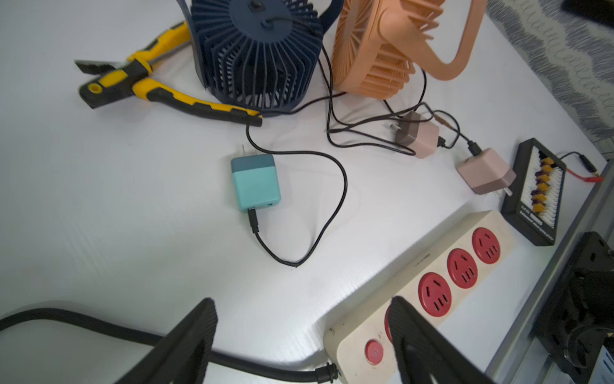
To point right at the orange fan, the image-frame shift for the gripper is up.
Ignoring sideways offset, the teal plug is ahead of the fingertips along the gripper's axis by 12 centimeters.
Measured from the camera, the orange fan is 18 centimeters away.
The horizontal and vertical correction to target the teal plug is 5 centimeters to the left and 1 centimeter up.
The left-right offset of the orange fan with respect to the end effector is 7 centimeters to the right.
